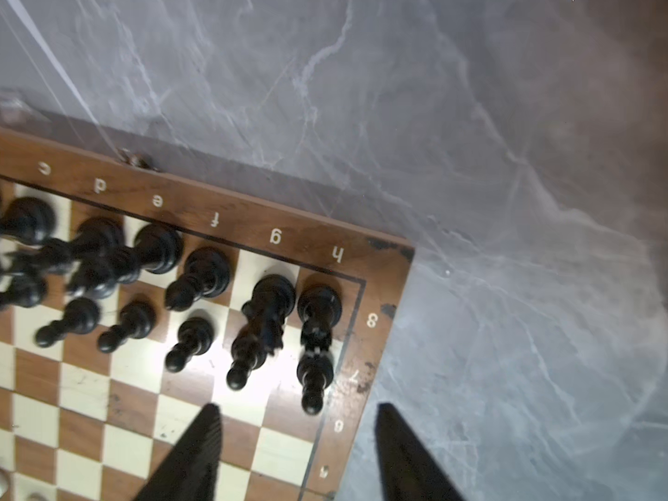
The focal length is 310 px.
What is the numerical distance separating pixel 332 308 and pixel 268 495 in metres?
0.103

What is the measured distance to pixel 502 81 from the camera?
0.125 m

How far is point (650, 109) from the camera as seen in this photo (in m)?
0.128

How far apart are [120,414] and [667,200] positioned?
252mm

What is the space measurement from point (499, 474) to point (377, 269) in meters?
0.123

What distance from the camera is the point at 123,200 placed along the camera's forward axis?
0.120 m

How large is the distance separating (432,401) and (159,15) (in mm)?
201

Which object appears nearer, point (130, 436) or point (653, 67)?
point (653, 67)

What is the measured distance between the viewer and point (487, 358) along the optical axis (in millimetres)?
152

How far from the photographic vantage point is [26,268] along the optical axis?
0.087 metres

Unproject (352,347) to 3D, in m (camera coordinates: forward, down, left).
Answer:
(0.134, 0.038, -0.007)

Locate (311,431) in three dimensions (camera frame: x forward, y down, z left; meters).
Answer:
(0.145, 0.078, 0.011)

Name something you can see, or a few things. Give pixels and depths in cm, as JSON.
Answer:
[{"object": "black pawn", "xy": [313, 381], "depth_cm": 11.0}]

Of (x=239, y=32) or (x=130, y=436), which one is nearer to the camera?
(x=239, y=32)

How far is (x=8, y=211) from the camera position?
0.364ft

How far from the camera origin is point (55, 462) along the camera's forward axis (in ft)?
0.501

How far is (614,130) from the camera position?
13.0cm
